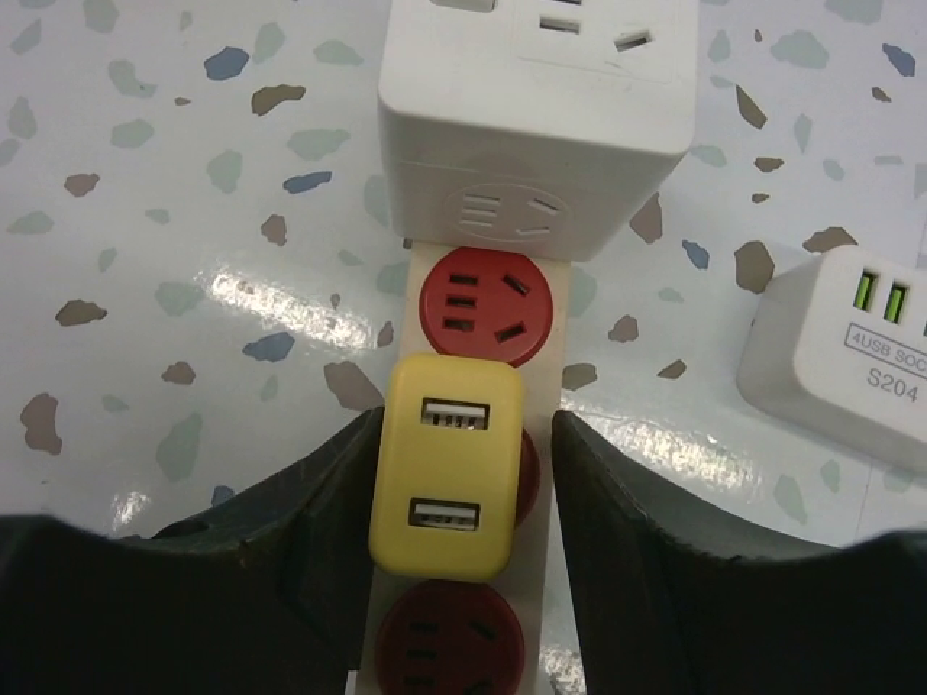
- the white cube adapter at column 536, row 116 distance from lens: 101 millimeters
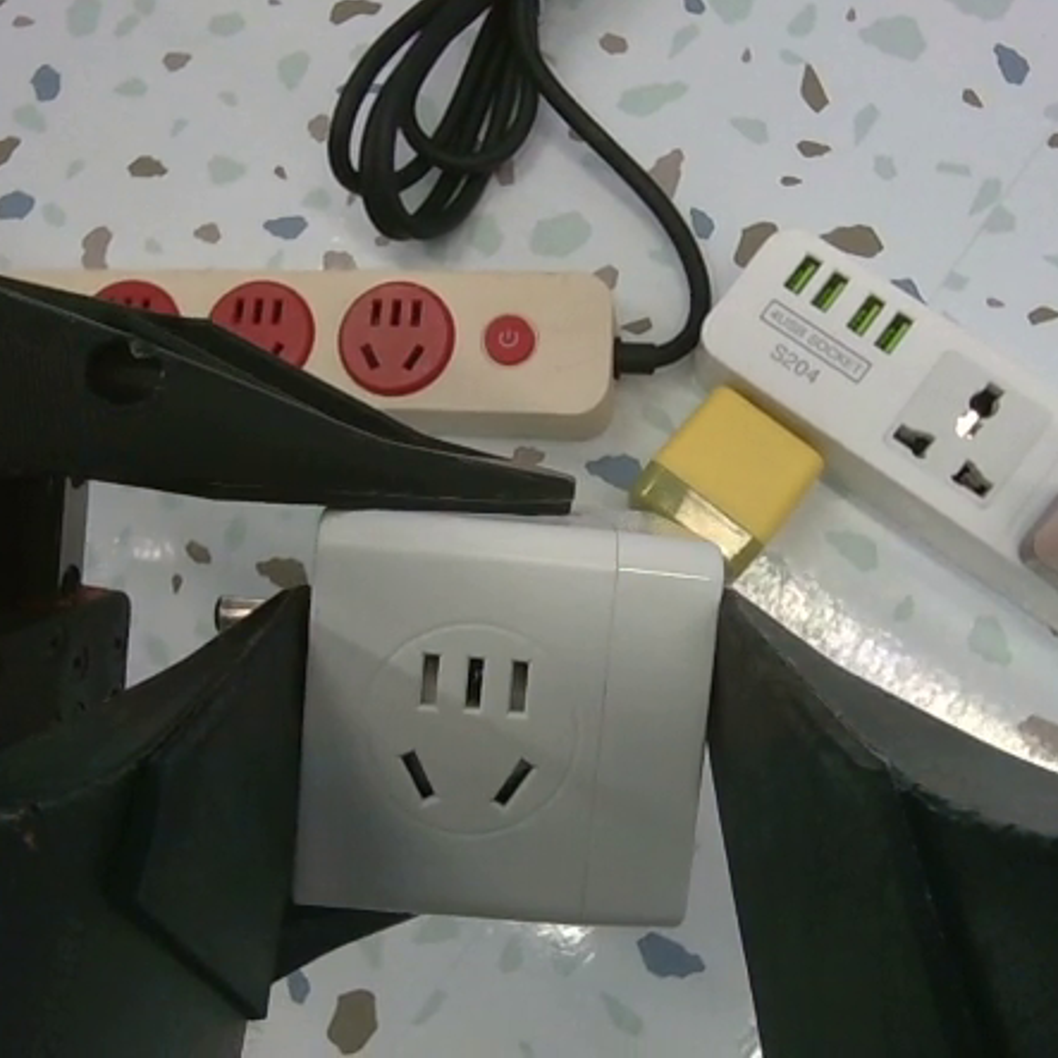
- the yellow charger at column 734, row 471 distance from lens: 271 millimeters
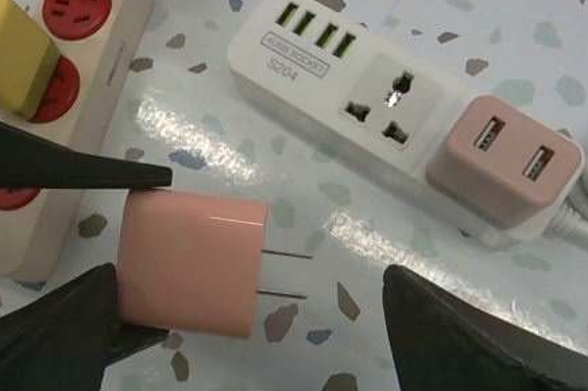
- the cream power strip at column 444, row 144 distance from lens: 180 millimeters
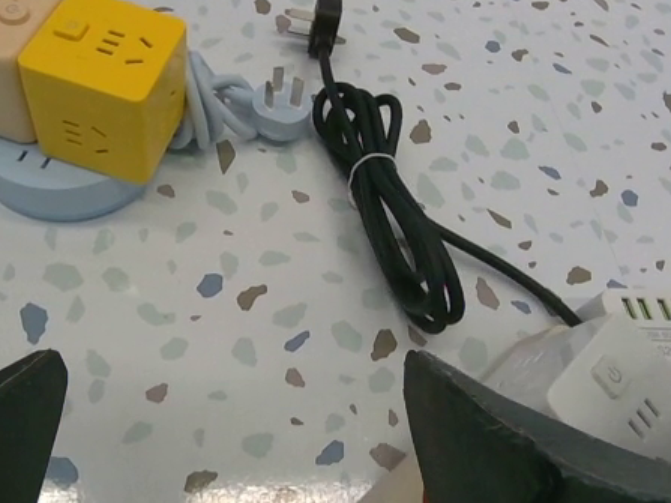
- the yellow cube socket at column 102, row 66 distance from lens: 253 millimeters
